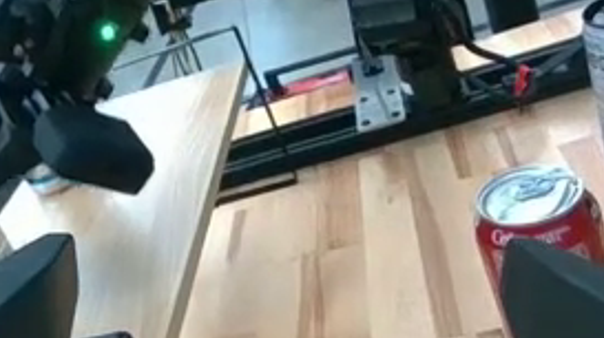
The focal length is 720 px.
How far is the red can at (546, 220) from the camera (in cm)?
36.0
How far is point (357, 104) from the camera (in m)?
0.779
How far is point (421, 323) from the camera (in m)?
0.509
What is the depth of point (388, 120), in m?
0.729
